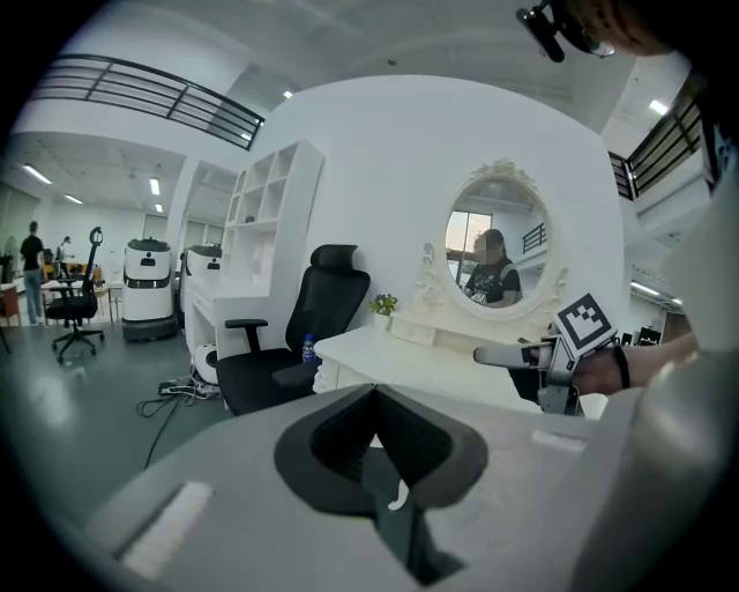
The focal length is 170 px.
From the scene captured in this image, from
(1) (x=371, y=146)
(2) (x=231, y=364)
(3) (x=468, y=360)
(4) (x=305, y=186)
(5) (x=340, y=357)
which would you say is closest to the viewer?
(5) (x=340, y=357)

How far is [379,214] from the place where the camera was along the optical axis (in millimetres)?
930

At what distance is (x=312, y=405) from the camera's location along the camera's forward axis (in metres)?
0.076

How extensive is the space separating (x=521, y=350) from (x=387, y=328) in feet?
1.901

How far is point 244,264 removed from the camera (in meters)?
1.408

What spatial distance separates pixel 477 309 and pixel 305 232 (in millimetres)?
1196

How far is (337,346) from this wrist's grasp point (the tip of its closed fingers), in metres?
0.433

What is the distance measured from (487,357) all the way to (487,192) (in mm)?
766

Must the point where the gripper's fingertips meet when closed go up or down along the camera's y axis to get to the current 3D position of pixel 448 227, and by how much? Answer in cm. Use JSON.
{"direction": "up", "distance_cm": 36.3}

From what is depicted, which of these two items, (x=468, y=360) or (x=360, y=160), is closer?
(x=468, y=360)

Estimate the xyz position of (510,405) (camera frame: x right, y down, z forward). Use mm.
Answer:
(320, 248, 299)

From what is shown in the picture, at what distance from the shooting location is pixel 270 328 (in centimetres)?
106.0

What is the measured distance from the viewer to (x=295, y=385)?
1.557ft

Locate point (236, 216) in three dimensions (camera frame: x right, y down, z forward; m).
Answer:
(-1.214, -0.723, 1.251)

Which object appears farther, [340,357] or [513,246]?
[513,246]

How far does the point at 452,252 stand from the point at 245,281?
170.8 cm

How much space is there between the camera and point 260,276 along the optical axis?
4.901 feet

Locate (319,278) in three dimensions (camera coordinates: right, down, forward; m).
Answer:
(-0.314, -0.116, 1.018)

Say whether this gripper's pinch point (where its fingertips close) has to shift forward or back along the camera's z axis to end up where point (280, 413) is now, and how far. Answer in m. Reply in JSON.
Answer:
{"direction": "back", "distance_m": 0.045}

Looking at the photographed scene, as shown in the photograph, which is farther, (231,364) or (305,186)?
(305,186)

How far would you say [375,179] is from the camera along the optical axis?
36.67 inches

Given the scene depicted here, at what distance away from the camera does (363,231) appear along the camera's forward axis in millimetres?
982

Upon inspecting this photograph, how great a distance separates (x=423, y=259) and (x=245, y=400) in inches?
37.00

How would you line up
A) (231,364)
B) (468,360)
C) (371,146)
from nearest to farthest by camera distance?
(468,360), (231,364), (371,146)

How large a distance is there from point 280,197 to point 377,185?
0.772m

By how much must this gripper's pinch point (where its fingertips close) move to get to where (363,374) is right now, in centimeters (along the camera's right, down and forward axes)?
(-2.8, 13.3, 29.3)

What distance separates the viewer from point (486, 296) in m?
0.641
